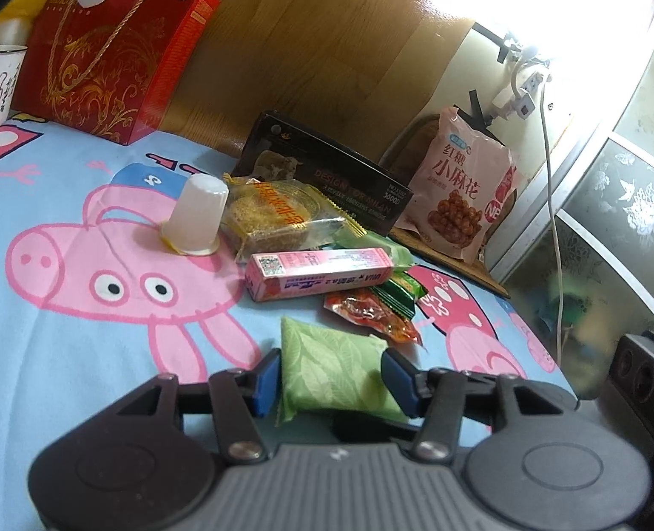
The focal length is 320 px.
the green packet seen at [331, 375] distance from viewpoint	5.6 inches
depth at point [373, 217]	14.8 inches
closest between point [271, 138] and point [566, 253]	Point [271, 138]
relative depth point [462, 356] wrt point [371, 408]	5.6 inches
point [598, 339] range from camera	20.0 inches
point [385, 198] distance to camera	14.3 inches
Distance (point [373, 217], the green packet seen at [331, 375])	10.4 inches
